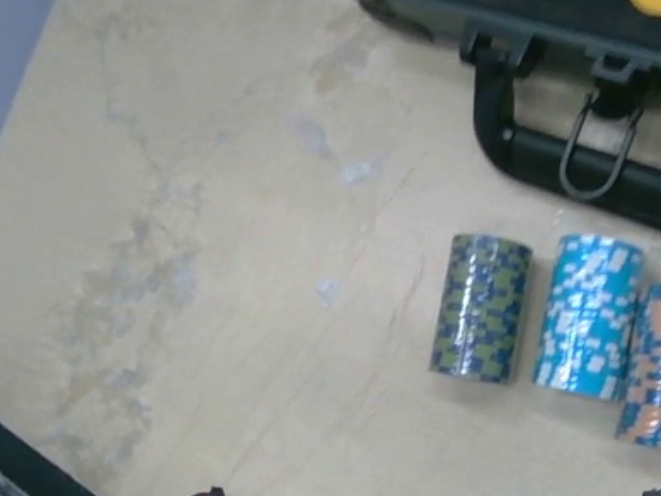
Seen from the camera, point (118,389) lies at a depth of 19.5 inches.
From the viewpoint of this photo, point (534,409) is 13.4 inches away.
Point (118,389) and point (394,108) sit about 9.9 inches from each other.
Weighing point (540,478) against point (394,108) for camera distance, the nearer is point (540,478).
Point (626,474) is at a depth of 12.2 inches.
